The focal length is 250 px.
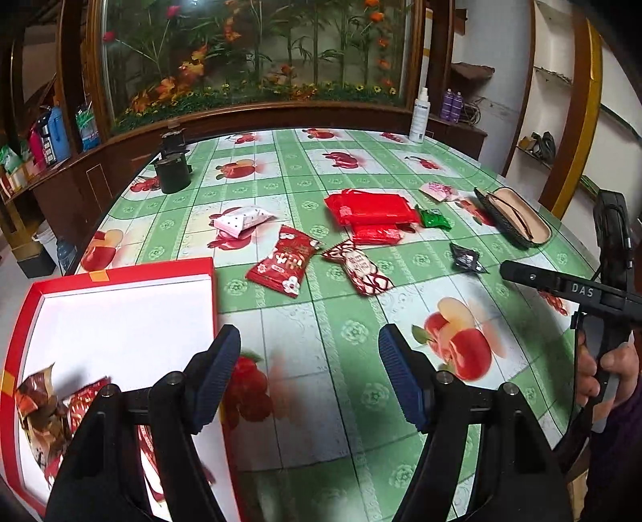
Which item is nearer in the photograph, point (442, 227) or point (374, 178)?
point (442, 227)

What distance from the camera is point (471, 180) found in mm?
454

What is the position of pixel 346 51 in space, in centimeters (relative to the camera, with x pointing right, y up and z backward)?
(21.1, 119.2, -100.9)

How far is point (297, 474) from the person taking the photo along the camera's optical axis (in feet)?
0.387

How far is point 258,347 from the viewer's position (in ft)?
0.615

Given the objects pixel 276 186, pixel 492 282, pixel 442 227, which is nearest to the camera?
pixel 492 282

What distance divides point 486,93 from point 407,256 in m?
1.831

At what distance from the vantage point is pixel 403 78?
3.712ft

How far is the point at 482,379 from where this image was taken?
16.0cm

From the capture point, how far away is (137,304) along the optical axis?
7.76 inches

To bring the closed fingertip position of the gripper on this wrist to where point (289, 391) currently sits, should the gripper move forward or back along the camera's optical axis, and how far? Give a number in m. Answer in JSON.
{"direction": "forward", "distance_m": 0.033}

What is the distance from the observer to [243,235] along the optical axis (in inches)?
11.34

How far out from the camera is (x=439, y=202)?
1.206 ft

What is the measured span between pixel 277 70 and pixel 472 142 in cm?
132.8

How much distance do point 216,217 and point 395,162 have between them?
382mm

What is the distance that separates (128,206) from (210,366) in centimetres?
39.8

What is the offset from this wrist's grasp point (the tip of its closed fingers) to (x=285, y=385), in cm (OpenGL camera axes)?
(-1.7, -5.5, -3.6)

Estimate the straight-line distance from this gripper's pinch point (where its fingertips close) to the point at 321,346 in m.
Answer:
0.069

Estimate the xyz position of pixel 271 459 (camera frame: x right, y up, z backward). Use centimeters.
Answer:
(-2.5, -13.1, -12.5)

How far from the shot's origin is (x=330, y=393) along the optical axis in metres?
0.162

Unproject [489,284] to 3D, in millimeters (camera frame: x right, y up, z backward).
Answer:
(217, -26, -239)

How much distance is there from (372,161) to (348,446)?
0.487 metres

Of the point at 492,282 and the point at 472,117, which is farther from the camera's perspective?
the point at 472,117

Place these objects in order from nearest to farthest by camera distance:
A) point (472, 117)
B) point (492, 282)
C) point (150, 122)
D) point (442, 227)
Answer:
point (492, 282), point (442, 227), point (150, 122), point (472, 117)

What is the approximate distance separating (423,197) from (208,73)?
1.229 m

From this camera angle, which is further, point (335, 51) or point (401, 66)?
point (401, 66)

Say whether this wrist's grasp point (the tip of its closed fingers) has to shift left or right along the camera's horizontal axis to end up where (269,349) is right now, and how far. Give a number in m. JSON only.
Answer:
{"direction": "left", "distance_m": 0.031}
